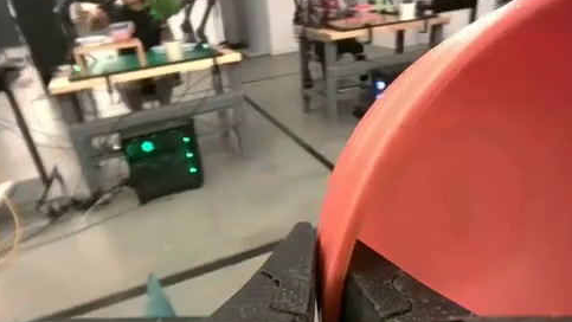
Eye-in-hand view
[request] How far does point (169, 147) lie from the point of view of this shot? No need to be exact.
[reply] 239 centimeters
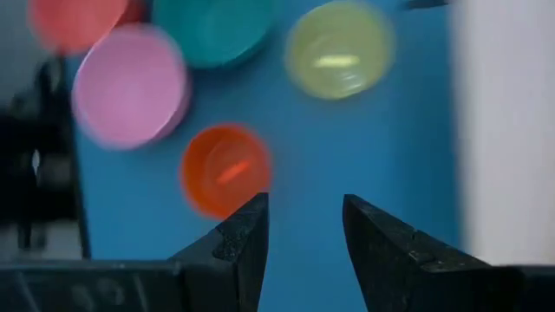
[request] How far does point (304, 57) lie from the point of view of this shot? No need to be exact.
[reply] 40 centimeters
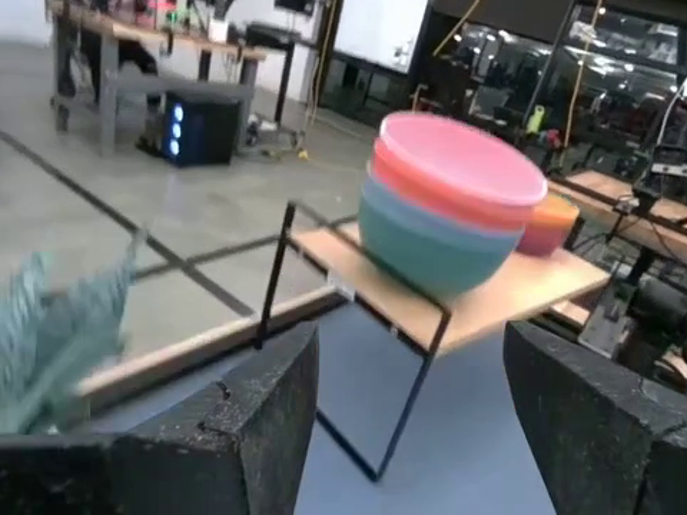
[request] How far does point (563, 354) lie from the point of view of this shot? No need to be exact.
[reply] 8 centimeters
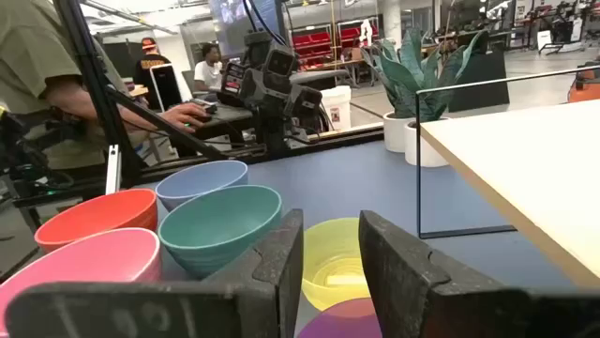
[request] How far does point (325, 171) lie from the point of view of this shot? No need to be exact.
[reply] 65 centimeters
